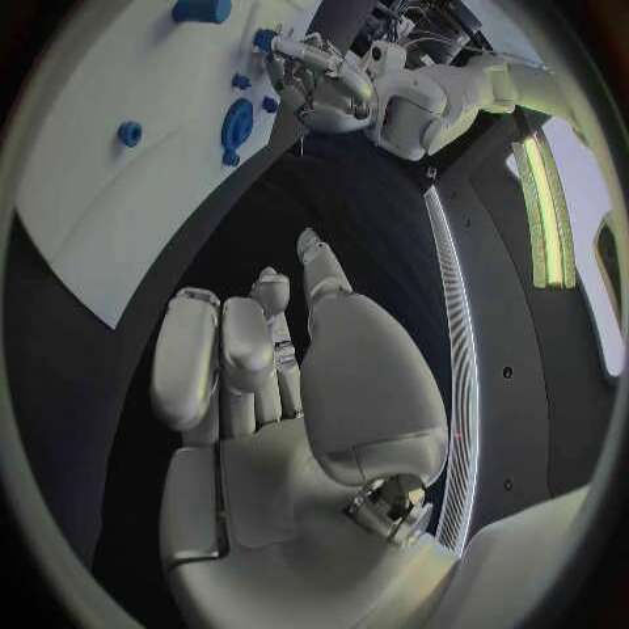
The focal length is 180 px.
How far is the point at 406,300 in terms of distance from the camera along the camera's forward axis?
42.30 inches

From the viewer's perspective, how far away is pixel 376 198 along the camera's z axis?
54.75 inches

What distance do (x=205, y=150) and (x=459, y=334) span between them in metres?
1.72

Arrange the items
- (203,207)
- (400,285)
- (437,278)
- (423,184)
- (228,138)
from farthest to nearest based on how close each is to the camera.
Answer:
1. (423,184)
2. (437,278)
3. (400,285)
4. (203,207)
5. (228,138)

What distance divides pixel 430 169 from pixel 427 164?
0.282ft

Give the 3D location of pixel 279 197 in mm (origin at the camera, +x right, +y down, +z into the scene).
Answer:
(-161, -515, 876)

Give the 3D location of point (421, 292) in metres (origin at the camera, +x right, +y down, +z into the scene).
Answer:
(0.864, -0.136, 1.200)

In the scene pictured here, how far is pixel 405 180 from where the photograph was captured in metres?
2.13

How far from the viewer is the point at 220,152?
0.19 m

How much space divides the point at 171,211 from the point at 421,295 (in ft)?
4.76

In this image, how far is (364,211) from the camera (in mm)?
1208

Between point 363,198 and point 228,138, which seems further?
point 363,198

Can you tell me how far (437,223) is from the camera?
73.86 inches

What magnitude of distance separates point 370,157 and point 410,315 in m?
1.71

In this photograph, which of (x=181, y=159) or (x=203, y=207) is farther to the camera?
(x=203, y=207)

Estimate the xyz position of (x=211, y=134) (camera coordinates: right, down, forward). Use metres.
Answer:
(-0.115, -0.170, 0.147)

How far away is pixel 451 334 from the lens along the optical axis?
1.21m

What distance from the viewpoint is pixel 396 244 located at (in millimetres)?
1256

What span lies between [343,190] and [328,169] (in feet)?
0.65

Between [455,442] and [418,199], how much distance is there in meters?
2.47

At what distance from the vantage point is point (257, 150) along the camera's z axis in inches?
11.41

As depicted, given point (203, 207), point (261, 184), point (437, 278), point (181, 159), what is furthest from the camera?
point (437, 278)

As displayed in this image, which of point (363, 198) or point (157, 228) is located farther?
point (363, 198)
